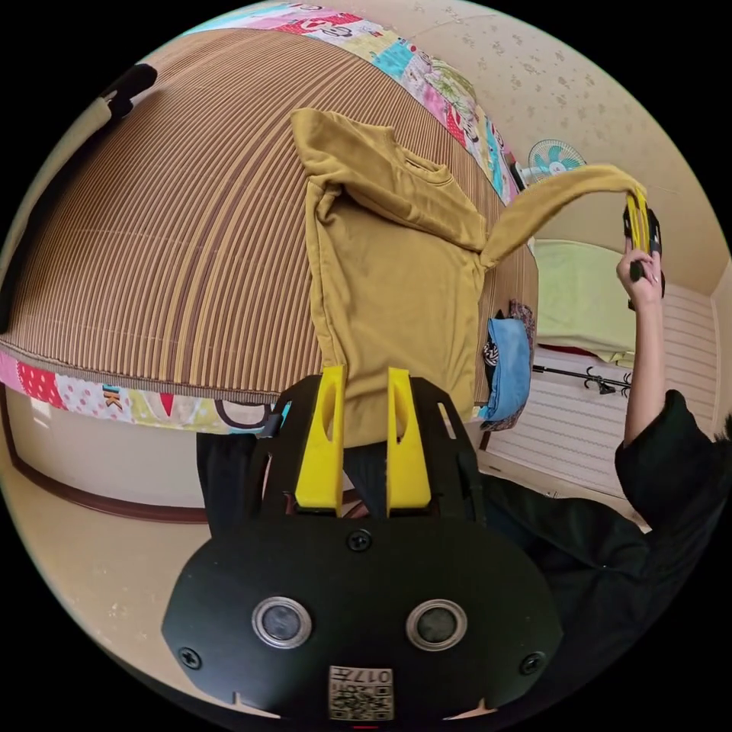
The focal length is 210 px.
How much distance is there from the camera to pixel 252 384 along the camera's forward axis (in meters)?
0.274

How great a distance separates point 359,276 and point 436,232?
0.263 meters

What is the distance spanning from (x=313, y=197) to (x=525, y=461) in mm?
3322

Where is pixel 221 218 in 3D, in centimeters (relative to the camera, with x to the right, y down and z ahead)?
(-19.9, -20.8, 19.8)

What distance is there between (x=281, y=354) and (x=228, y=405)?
106 millimetres

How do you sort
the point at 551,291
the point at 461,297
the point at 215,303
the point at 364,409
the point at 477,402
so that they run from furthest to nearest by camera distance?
the point at 551,291, the point at 477,402, the point at 461,297, the point at 364,409, the point at 215,303

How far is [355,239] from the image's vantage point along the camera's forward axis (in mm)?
315

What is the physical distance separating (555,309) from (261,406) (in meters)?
2.618

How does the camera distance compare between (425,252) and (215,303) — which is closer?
(215,303)

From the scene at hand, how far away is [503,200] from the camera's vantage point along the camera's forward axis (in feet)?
2.364

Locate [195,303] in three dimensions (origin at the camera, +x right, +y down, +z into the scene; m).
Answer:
(-0.224, -0.091, 0.211)

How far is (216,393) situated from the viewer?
0.809 feet

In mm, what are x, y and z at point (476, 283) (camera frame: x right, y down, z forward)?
(316, -273, 561)

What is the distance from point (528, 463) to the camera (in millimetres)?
2274

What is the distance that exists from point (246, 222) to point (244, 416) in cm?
28.1

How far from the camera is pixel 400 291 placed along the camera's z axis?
0.393m

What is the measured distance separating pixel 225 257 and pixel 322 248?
0.462 ft

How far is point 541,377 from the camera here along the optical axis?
2.135 metres

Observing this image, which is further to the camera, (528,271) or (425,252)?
(528,271)

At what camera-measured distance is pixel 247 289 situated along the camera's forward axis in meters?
0.250

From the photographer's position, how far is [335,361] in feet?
1.059

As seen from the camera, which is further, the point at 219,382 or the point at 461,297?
the point at 461,297

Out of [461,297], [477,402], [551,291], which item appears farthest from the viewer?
[551,291]
